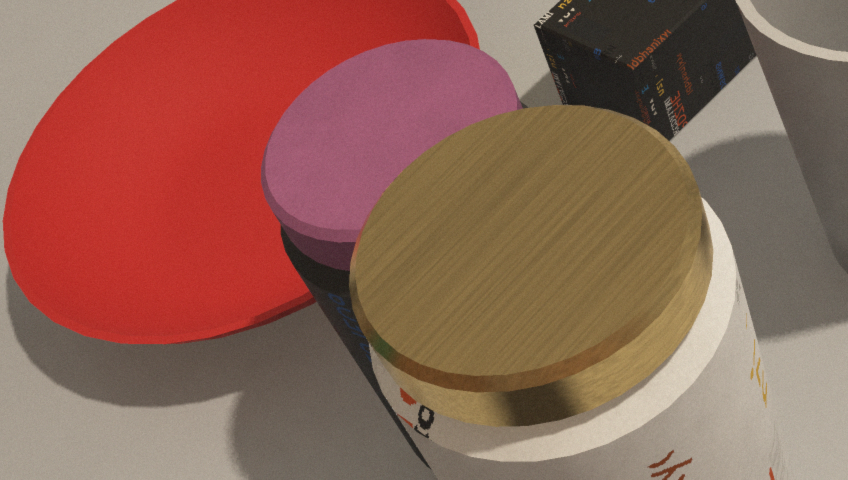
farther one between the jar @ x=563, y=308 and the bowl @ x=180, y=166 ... The bowl
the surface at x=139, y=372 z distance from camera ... 0.465 metres
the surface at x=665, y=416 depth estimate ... 0.240 metres
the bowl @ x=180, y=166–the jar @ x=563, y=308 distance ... 0.311 metres
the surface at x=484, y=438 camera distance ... 0.244 metres
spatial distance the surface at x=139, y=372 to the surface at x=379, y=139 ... 0.179 metres
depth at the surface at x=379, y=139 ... 0.324 metres
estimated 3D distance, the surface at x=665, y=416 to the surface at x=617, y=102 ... 0.219 metres
